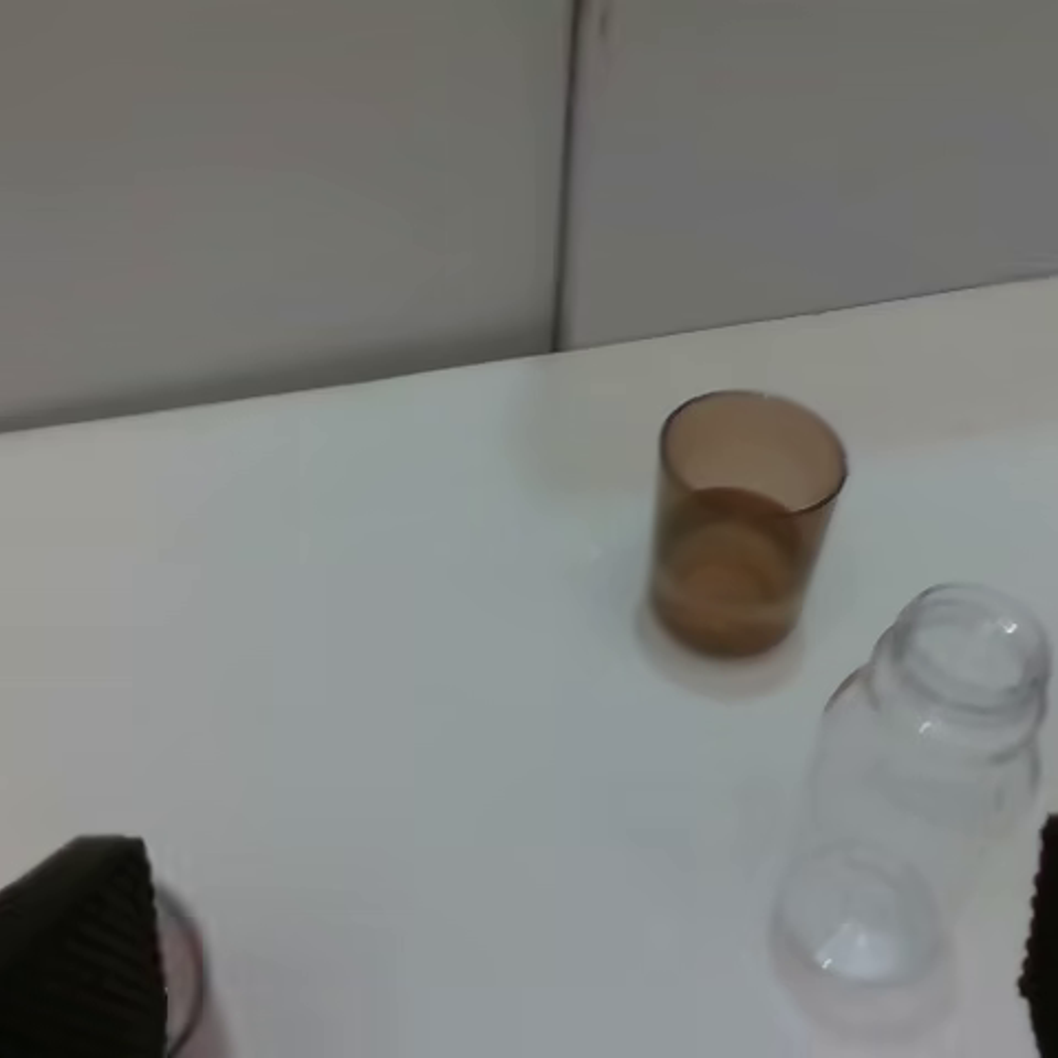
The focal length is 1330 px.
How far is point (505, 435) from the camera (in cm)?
58.4
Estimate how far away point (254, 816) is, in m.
0.446
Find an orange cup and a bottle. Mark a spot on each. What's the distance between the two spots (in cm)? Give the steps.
Orange cup: at (748, 527), depth ≈ 45.9 cm
Bottle: at (920, 805), depth ≈ 35.3 cm
Gap in the image plane ≈ 8.0 cm
Depth gap = 45.9 − 35.3 = 10.6 cm
Distance = √(gap in the image plane² + depth gap²) = √(8.0² + 10.6²) = 13.3 cm
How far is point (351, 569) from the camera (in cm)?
52.3
